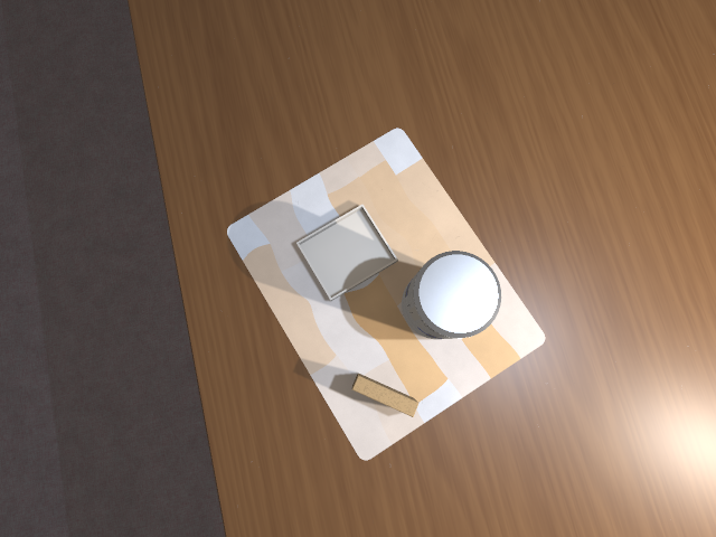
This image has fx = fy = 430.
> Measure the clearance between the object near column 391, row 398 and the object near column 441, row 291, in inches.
2.4
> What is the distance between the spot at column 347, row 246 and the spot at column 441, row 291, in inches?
5.9
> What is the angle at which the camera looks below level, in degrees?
80
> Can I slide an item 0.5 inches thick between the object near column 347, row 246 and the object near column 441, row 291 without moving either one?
yes
